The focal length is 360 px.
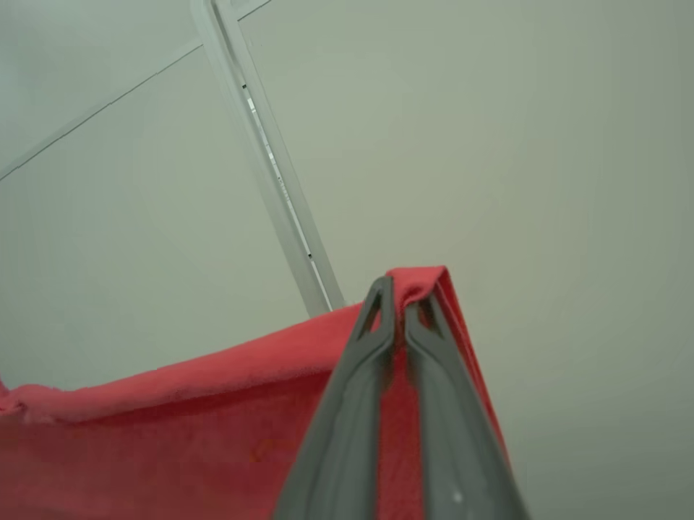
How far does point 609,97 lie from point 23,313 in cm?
133.5

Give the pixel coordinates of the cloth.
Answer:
(142, 434)

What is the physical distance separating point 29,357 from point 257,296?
703mm

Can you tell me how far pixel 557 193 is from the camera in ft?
1.726

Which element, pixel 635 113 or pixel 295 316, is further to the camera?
pixel 295 316

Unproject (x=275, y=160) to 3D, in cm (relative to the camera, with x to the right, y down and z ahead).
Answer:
(-13.0, -18.4, 67.6)

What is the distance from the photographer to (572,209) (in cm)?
52.0

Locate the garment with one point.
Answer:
(418, 276)

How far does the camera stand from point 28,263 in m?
0.907

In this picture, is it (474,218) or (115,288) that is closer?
(474,218)

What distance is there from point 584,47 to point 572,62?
26 mm

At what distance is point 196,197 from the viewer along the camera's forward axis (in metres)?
0.733

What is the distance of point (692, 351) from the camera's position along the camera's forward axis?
1.579ft

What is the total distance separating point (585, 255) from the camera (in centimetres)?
52.2

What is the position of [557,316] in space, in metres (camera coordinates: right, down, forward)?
(0.342, 0.093, 0.547)

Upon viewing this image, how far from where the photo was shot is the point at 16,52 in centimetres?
81.3

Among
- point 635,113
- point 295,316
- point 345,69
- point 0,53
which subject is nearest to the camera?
point 635,113

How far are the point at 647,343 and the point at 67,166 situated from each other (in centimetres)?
116.5

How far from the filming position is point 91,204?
0.815 metres
